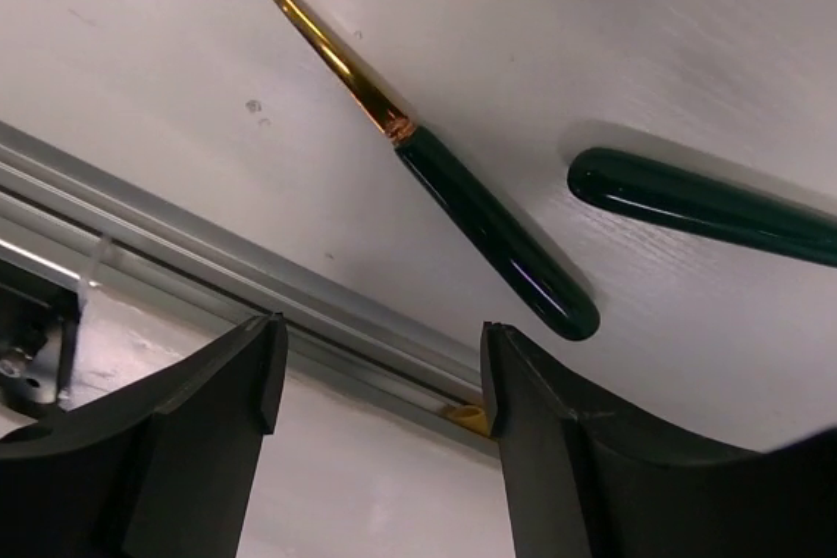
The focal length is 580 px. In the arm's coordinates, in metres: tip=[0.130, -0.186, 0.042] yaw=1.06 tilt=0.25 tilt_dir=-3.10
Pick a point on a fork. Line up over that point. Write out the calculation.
Fork: at (403, 129)
Spot straight below the gripper: (398, 250)
Error right in the picture ≈ 0.003 m
Error up in the picture ≈ 0.042 m
Picture right, in the arm's axes = (cos(yaw), sin(yaw)) = (cos(1.06), sin(1.06)) = (0.489, 0.872)
Picture up, in the arm's axes = (-sin(yaw), cos(yaw)) = (-0.872, 0.489)
Move = error right × picture right + error up × picture up = 0.003 × (0.489, 0.872) + 0.042 × (-0.872, 0.489) = (-0.035, 0.023) m
Target = tip + move = (0.130, -0.186) + (-0.035, 0.023) = (0.095, -0.163) m
Distance to move = √((-0.035)² + 0.023²) = 0.042 m
Lined up before the move (within 0.02 m)? 0.042 ≥ 0.02, so no
